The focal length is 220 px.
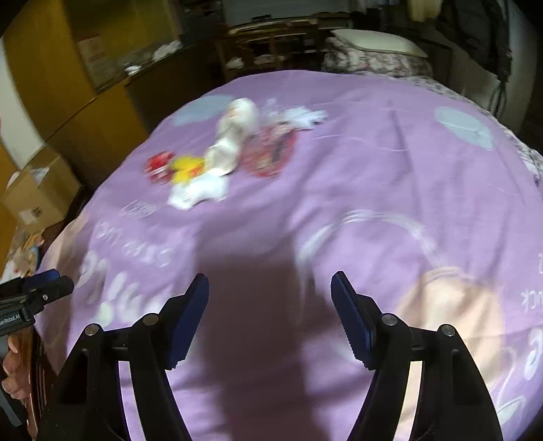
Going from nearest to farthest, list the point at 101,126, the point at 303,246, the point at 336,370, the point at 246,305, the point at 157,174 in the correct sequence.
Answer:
1. the point at 336,370
2. the point at 246,305
3. the point at 303,246
4. the point at 157,174
5. the point at 101,126

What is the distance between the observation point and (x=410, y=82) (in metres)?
1.027

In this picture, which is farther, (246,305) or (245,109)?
(245,109)

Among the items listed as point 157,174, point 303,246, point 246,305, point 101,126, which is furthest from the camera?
point 101,126

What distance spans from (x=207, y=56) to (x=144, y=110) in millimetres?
1070

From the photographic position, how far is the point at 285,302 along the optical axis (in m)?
0.167

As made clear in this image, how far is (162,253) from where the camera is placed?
22.0cm

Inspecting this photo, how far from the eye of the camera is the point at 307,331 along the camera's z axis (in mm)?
150

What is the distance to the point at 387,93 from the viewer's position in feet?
1.203

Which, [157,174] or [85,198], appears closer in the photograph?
[157,174]

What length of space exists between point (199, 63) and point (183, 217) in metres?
1.403

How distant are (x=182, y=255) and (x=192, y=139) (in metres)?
0.242

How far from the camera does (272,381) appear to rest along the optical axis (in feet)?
0.428

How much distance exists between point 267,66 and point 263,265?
1464 millimetres

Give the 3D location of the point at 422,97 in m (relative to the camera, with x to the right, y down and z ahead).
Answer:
(0.355, -0.289, 0.358)

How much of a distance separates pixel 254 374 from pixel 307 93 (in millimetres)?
488

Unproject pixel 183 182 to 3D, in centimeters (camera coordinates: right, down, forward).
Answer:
(-10.7, -4.7, 24.8)

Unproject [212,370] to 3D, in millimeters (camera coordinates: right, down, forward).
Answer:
(-48, 122, 141)

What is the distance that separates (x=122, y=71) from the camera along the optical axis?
0.589 metres

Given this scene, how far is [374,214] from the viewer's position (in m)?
0.200

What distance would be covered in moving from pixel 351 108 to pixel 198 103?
37.8cm

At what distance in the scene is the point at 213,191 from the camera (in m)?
0.243

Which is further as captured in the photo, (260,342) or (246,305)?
(246,305)
